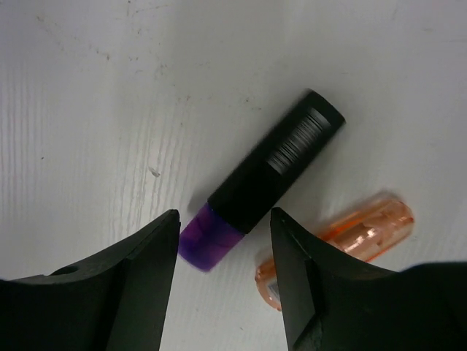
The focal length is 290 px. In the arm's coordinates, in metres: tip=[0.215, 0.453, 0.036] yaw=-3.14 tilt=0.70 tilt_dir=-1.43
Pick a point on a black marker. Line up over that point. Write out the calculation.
Black marker: at (271, 175)
Going straight down, the gripper lands at: (224, 214)
Error right in the image ~ 0.024 m
Error up in the image ~ 0.022 m
Image right, in the arm's axes = (cos(yaw), sin(yaw)) = (cos(-3.14), sin(-3.14)) = (-1.000, -0.002)
Image up, in the arm's axes = (-sin(yaw), cos(yaw)) = (0.002, -1.000)
Move = error right * image right + error up * image up = 0.024 * (-1.000, -0.002) + 0.022 * (0.002, -1.000) = (-0.024, -0.022) m
New position = tip + move = (0.215, 0.453) + (-0.024, -0.022) = (0.191, 0.431) m
Distance to move = sqrt((-0.024)**2 + (-0.022)**2) = 0.033 m
Already lined up (within 0.02 m)? 0.033 >= 0.02, so no
